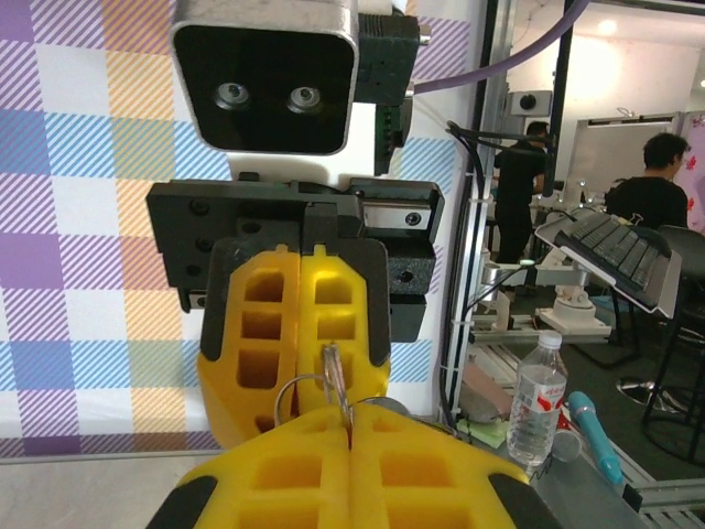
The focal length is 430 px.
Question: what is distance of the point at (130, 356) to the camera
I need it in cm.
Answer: 72.1 centimetres or so.

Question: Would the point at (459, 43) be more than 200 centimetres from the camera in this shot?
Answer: No

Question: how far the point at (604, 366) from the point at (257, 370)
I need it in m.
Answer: That's roughly 3.351 metres.

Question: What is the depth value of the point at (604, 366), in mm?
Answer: Depth: 2888 millimetres.

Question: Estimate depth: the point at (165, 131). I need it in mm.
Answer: Close to 633 millimetres.

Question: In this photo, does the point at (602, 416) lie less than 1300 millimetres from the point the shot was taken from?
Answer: No

